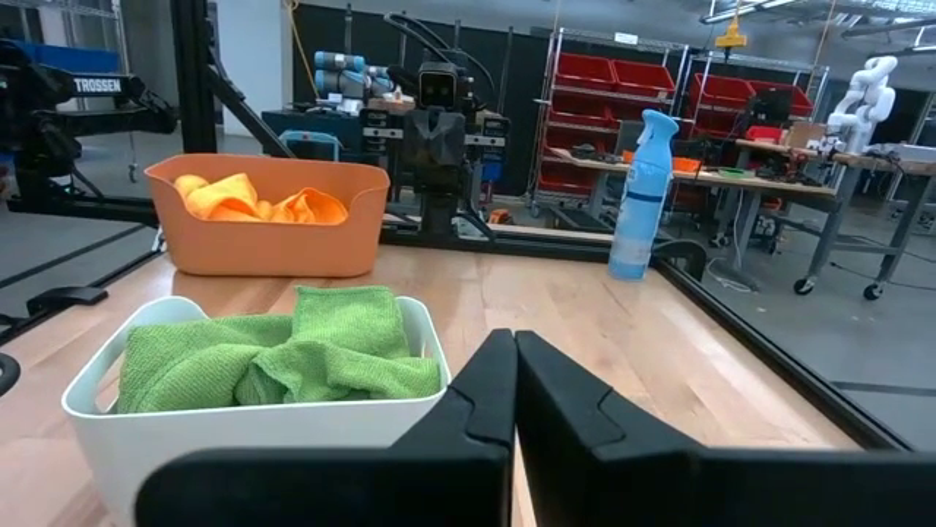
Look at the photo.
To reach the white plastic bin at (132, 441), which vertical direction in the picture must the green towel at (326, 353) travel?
down
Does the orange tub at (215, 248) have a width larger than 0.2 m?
yes
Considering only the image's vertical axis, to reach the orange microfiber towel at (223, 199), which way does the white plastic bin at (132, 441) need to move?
up
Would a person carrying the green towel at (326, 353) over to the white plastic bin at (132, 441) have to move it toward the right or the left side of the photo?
left
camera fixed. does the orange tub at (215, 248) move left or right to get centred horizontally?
right
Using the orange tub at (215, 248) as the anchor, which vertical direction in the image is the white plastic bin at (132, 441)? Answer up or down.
down
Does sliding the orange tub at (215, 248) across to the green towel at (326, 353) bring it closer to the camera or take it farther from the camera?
closer
